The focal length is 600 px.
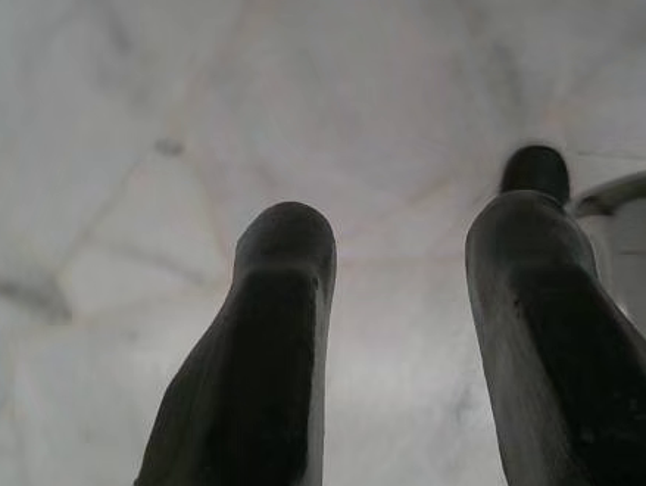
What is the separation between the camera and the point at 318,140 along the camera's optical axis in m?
0.594

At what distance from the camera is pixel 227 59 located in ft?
1.961

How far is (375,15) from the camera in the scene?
56.7 centimetres

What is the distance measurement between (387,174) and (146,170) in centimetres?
25.1

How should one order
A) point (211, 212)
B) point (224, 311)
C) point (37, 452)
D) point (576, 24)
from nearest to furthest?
point (224, 311) < point (576, 24) < point (211, 212) < point (37, 452)

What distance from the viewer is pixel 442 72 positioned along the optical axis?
0.563 meters

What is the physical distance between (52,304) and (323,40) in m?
0.411

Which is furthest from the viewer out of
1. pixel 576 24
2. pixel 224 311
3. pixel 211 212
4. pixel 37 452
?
pixel 37 452

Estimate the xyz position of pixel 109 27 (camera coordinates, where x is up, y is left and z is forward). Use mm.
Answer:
(225, 222, 625)

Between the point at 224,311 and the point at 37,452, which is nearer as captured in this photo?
the point at 224,311

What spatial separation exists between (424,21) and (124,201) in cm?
35.9

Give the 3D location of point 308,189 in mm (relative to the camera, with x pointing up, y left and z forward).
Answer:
(54, 14, 603)

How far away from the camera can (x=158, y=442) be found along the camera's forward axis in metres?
0.077

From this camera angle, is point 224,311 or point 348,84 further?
point 348,84

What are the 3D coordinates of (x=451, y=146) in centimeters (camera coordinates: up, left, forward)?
(9.4, -12.4, 57.2)

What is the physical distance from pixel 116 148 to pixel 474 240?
597mm

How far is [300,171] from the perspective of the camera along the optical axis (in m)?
0.602

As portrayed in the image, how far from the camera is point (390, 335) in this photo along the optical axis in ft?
2.011

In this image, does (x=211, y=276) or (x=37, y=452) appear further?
(x=37, y=452)

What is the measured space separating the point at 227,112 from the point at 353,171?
141mm

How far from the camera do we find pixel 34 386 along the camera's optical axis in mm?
704

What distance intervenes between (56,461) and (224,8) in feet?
1.763

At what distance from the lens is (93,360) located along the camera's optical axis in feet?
2.244
